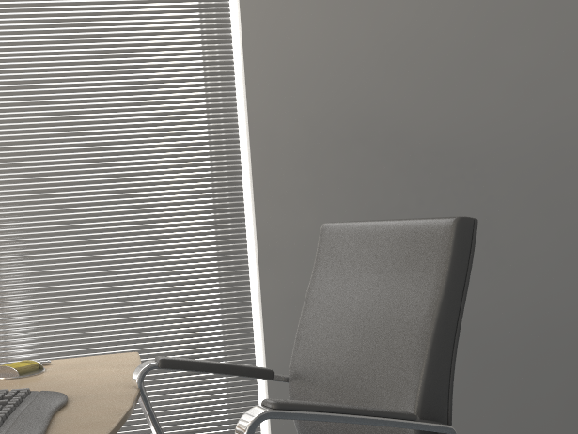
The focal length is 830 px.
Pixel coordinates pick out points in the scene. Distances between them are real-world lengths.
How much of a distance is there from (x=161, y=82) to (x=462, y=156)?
121 centimetres

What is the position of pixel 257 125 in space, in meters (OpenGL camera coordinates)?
(-0.12, 0.34, -3.11)

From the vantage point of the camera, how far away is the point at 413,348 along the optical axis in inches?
59.1

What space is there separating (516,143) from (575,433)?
1186mm

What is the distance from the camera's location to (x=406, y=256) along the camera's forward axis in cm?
160

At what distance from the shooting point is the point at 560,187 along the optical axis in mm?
3413

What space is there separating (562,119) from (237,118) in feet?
4.30

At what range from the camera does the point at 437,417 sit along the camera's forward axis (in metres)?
1.47

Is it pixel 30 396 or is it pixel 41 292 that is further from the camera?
pixel 41 292

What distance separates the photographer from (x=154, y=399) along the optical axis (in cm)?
307

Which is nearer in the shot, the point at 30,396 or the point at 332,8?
the point at 30,396

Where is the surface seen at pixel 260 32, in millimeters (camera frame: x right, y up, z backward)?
(-106, 690, -3120)

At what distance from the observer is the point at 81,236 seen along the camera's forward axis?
3.02 meters

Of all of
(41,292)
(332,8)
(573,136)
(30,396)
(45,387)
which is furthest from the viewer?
(573,136)

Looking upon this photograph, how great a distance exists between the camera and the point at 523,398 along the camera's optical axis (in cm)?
336

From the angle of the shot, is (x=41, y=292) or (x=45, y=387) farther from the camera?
(x=41, y=292)

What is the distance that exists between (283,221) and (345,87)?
0.56 meters

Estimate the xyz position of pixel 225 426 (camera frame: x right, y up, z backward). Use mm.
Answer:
(-242, -795, -3140)

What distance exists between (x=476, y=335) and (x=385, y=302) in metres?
1.81

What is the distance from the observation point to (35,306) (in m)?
2.97

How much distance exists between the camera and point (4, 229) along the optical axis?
295 centimetres

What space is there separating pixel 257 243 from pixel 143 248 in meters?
0.42

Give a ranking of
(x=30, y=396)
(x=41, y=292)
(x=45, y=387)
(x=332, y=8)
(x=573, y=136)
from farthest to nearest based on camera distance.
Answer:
1. (x=573, y=136)
2. (x=332, y=8)
3. (x=41, y=292)
4. (x=45, y=387)
5. (x=30, y=396)
